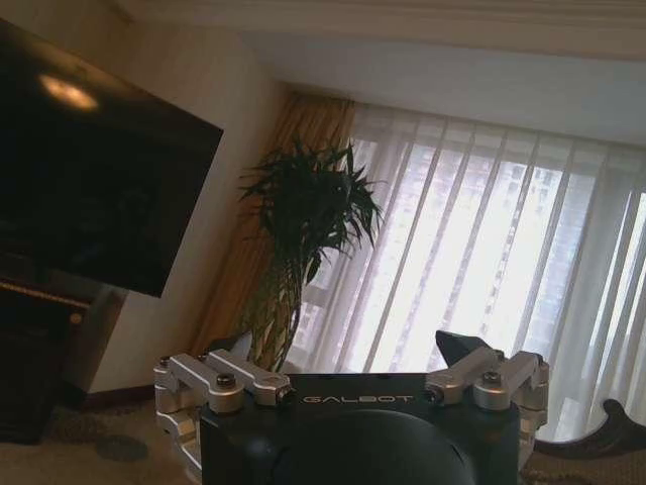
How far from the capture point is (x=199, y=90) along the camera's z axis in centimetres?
223.9

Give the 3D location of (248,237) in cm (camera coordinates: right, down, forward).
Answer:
(-51.0, -6.2, 270.8)

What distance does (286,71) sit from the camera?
8.416 ft

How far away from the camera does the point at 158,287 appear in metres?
1.992

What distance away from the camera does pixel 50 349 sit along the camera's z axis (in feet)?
5.518

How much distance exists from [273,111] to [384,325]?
1645mm

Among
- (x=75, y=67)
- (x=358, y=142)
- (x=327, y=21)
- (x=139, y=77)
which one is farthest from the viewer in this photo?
(x=358, y=142)

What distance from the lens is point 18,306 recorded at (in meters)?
1.617

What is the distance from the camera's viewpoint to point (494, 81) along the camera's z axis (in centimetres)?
196.8

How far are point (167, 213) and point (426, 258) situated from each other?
1.536 m

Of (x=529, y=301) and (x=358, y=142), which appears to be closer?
(x=529, y=301)

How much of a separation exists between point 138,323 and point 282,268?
949 mm

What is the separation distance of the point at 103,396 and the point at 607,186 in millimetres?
3086

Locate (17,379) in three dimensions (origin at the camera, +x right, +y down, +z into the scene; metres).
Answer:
(-1.280, 0.553, 1.652)

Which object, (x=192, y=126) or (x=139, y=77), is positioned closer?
(x=192, y=126)

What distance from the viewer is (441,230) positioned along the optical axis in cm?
250.4

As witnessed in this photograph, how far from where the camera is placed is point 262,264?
2.667 meters

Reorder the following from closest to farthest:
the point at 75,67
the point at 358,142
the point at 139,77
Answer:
the point at 75,67, the point at 139,77, the point at 358,142

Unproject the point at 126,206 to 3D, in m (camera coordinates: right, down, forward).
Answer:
(-0.945, -0.194, 1.900)

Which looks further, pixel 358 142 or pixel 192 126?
pixel 358 142

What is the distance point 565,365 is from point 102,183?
2548 mm

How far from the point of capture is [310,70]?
8.039 ft

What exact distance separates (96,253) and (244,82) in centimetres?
134.1
